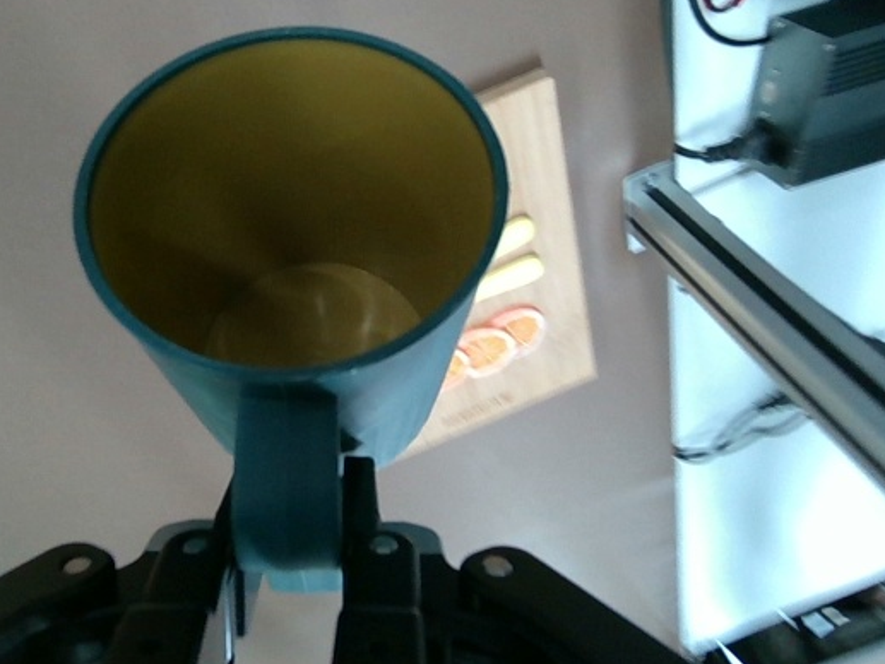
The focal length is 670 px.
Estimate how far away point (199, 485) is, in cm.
62.6
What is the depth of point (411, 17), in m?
0.400
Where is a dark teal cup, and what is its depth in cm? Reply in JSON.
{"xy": [293, 194], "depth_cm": 19.3}
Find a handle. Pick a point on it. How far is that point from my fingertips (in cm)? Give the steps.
Where the fingertips would meet: pixel (304, 519), depth ~ 16.4 cm
Handle: pixel (285, 493), depth ~ 11.4 cm
Ahead = object depth - fingertip depth = 11.4 - 16.4 = -5.0 cm
Right of the fingertips ~ 0.0 cm
Down from the fingertips ~ -2.3 cm
Total distance = sqrt(ahead**2 + right**2 + down**2) = sqrt((-5.0)**2 + 0.0**2 + (-2.3)**2) = 5.5 cm
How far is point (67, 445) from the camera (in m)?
0.554
